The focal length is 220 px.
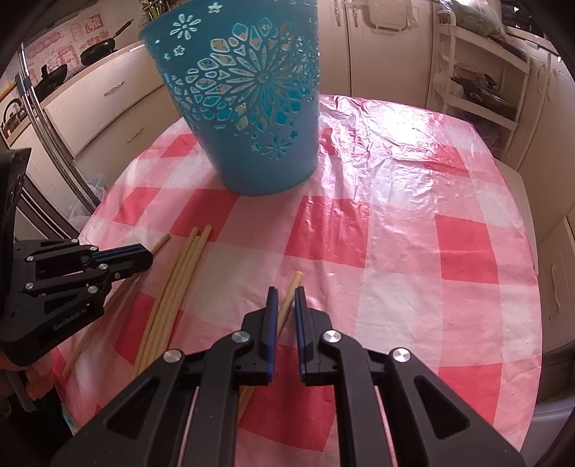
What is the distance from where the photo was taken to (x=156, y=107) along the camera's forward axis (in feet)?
3.291

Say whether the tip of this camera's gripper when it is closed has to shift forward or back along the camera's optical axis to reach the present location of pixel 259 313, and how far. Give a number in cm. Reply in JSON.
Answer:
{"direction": "back", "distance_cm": 3.0}

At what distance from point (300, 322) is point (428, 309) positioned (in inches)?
3.16

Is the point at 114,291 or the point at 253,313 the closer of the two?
the point at 253,313

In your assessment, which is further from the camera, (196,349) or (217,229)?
(217,229)

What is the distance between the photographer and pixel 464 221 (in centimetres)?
13.5

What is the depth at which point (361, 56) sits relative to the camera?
2.176ft

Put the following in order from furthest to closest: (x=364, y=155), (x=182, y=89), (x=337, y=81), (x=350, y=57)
(x=337, y=81) > (x=350, y=57) > (x=364, y=155) > (x=182, y=89)

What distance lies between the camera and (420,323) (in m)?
0.105

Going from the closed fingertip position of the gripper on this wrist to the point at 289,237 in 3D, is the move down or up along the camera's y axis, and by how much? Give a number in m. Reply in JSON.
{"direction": "up", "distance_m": 0.038}

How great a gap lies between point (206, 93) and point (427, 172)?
0.191 metres

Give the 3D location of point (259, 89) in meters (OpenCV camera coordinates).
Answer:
(-0.016, -0.085, 0.103)

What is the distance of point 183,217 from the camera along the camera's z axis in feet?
0.603

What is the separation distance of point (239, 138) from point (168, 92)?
145.4 centimetres

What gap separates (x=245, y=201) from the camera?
0.595ft

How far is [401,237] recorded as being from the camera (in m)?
0.139

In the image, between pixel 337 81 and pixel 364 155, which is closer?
pixel 364 155

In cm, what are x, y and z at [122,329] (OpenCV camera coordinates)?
(-13.1, 7.0, 12.8)

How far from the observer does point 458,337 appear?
0.303 ft

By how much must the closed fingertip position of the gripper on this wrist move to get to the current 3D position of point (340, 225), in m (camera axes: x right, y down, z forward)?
(0.036, -0.047, 0.023)

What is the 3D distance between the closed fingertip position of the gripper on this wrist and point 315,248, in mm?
39

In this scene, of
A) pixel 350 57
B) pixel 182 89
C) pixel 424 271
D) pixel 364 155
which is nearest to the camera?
pixel 182 89

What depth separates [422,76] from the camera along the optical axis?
2.027ft

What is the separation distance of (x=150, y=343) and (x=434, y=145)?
32.3 centimetres

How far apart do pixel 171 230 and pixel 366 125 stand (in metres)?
0.238

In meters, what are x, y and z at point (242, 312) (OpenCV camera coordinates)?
(-0.027, 0.044, 0.128)

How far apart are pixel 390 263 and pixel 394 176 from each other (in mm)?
87
